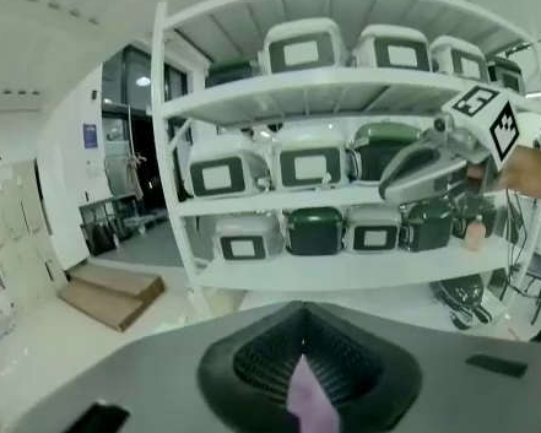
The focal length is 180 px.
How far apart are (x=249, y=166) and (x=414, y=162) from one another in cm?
61.0

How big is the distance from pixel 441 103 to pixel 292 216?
0.995 meters

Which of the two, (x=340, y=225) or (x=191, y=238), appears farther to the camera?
(x=191, y=238)

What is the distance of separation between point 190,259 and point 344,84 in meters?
0.980

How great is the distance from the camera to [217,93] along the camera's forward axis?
60.4 centimetres

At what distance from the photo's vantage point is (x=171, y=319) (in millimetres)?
1496

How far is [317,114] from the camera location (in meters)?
1.057

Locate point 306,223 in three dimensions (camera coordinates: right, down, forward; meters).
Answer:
(0.178, 0.037, 0.915)

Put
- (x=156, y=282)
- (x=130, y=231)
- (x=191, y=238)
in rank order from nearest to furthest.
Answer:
1. (x=156, y=282)
2. (x=191, y=238)
3. (x=130, y=231)

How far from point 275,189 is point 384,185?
578 mm

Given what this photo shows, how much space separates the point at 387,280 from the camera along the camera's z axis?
69.2cm

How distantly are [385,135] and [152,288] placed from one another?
2.318 meters

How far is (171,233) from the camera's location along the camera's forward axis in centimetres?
299.3

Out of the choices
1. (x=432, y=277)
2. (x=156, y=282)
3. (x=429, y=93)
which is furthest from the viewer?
(x=156, y=282)

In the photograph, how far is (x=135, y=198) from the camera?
12.766 feet

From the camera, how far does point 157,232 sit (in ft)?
10.283

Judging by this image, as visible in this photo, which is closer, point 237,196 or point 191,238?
point 237,196

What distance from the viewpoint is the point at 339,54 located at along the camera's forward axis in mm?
496

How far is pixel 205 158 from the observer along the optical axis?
727 mm

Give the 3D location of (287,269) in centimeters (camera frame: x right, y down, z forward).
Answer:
(8.1, 26.3, 89.7)

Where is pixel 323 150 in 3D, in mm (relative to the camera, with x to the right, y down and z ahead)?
(195, -253, 654)

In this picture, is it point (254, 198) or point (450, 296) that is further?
point (450, 296)

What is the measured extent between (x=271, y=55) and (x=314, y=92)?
0.237 m
